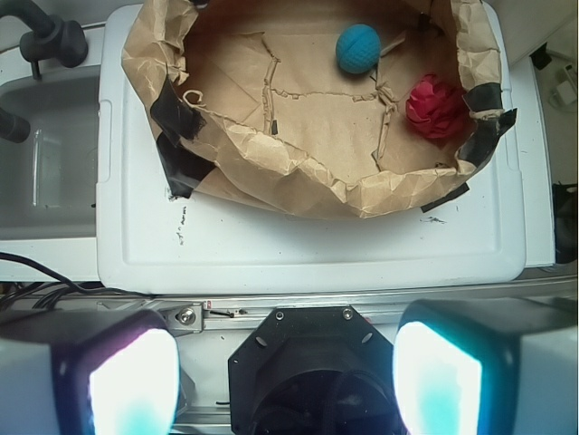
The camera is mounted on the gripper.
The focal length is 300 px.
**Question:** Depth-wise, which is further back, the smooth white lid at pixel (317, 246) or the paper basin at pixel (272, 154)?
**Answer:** The smooth white lid

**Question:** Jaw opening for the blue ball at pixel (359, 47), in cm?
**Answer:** 4.0cm

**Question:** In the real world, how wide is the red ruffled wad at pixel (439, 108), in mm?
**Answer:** 55mm

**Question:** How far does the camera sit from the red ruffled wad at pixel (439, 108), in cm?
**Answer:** 25.3cm

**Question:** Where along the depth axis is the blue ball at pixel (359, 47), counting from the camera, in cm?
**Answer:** 25.9cm

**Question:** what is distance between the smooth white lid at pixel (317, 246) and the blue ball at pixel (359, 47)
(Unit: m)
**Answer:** 0.183m

